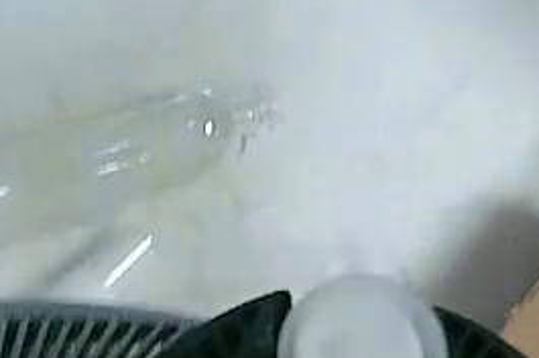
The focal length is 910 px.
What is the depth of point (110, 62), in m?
0.359
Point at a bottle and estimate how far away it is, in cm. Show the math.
Pixel: (5, 190)
Edge pixels: (79, 118), (104, 222)
Size in the image = √((104 - 79)² + (222 - 118)²) = 107 px
Actual size ≈ 4.2 cm
Depth = focal length × actual size / size in the image = 910 × 4.2 / 107 = 35.7 cm
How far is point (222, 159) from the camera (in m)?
0.351
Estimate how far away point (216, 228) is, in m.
0.343
